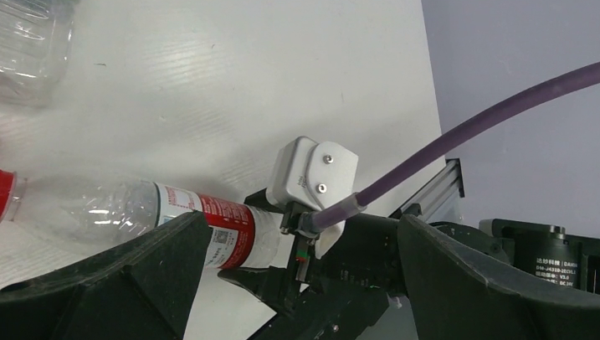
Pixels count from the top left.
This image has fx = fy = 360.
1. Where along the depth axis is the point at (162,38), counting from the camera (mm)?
331 mm
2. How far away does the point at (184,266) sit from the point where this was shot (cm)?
12.5 cm
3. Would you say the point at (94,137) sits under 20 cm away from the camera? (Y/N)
N
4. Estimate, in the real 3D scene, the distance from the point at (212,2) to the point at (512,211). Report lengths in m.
0.736 m
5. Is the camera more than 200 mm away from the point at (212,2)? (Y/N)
Y
